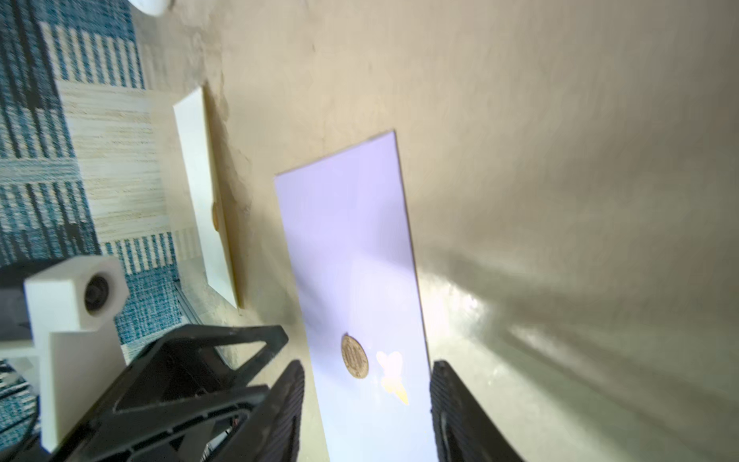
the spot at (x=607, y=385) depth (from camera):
7.9 centimeters
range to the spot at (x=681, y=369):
6.8 centimeters
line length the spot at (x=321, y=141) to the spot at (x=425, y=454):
16.2 centimeters
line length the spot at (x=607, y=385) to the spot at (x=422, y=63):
11.3 centimeters
